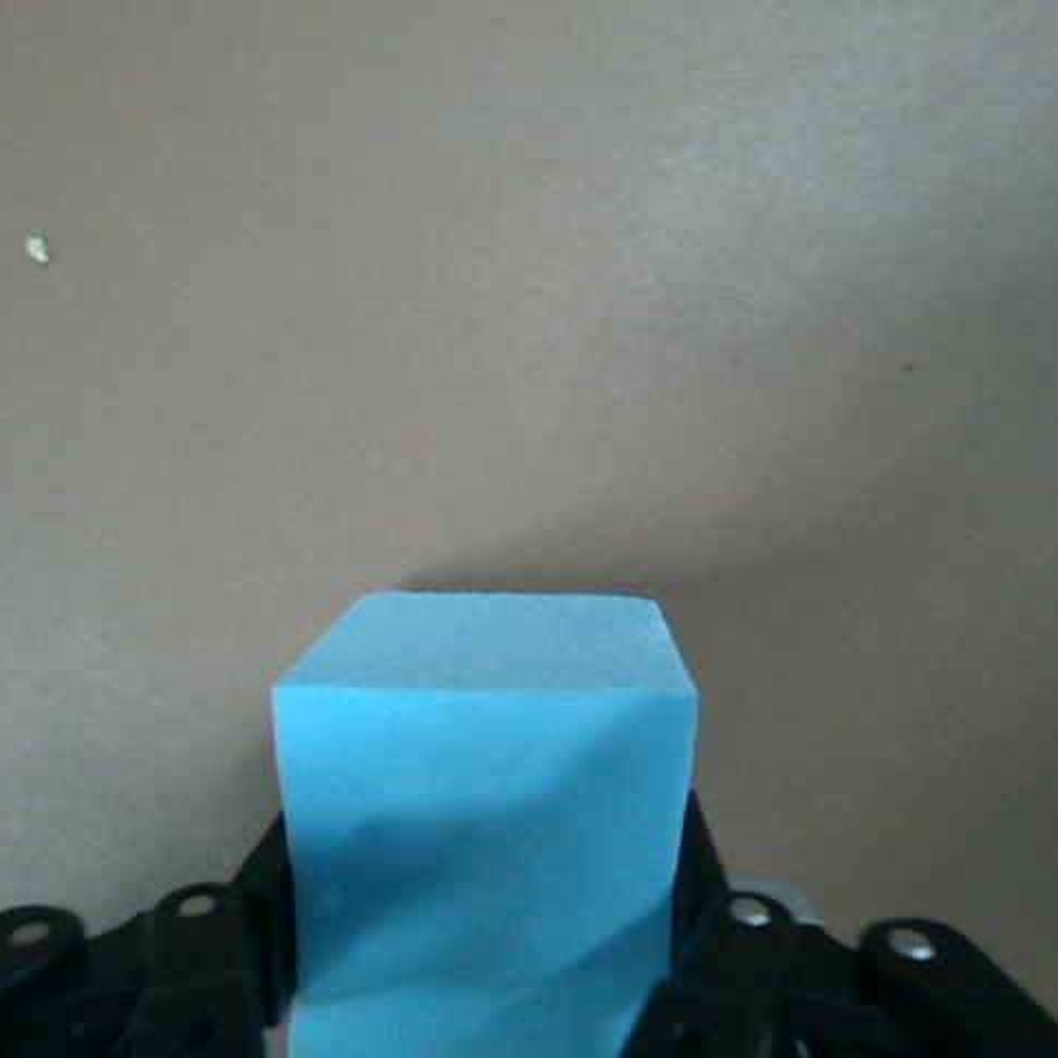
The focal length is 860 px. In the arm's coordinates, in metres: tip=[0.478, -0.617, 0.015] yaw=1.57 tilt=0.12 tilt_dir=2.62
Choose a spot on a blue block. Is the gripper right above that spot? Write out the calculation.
Blue block: pixel (486, 750)
Where the gripper would land: (495, 861)
Offset right in the image ≈ 0.000 m
Offset up in the image ≈ 0.033 m
Image right, in the arm's axes = (cos(yaw), sin(yaw)) = (cos(1.57), sin(1.57)) = (0.001, 1.000)
Image up, in the arm's axes = (-sin(yaw), cos(yaw)) = (-1.000, 0.001)
Move = offset right × image right + offset up × image up = 0.000 × (0.001, 1.000) + 0.033 × (-1.000, 0.001) = (-0.033, 0.000) m
Target = tip + move = (0.478, -0.617) + (-0.033, 0.000) = (0.445, -0.617) m
Length of the move = √((-0.033)² + 0.000²) = 0.033 m
Lined up (within 0.02 m)? 0.033 ≥ 0.02, so no
